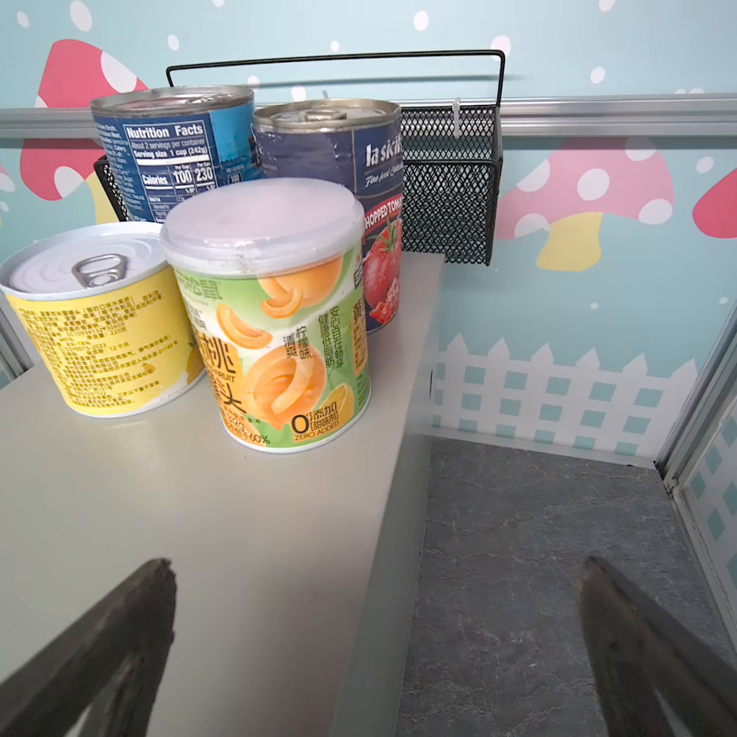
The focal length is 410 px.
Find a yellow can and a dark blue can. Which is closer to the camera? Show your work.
Yellow can: at (88, 287), depth ≈ 17.0 cm
Dark blue can: at (174, 134), depth ≈ 20.3 cm
Comparison: 17.0 < 20.3
Closer to the camera: yellow can
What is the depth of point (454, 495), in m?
0.57
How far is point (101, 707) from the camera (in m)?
0.08
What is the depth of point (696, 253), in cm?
47.1
